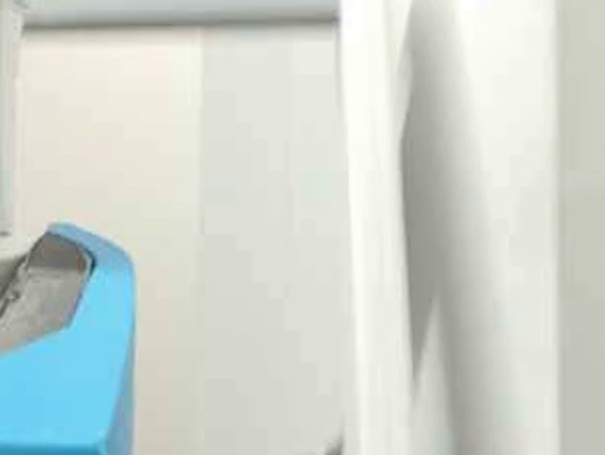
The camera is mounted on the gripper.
(1) Find out if the spot at pixel [379, 223] is farther than 20cm from the camera
A) Yes
B) No
Solution: A
(2) Work out how far the spot at pixel [317, 95] is from the camera's viewpoint.
A) 48.5cm
B) 93.7cm
C) 180.9cm
Solution: A
(3) Is the spot at pixel [571, 255] or the spot at pixel [301, 317] the nearer one?
A) the spot at pixel [301, 317]
B) the spot at pixel [571, 255]
Solution: B
(4) How far do you reckon the spot at pixel [579, 279] is from the spot at pixel [599, 339]?
Solution: 2.5cm.
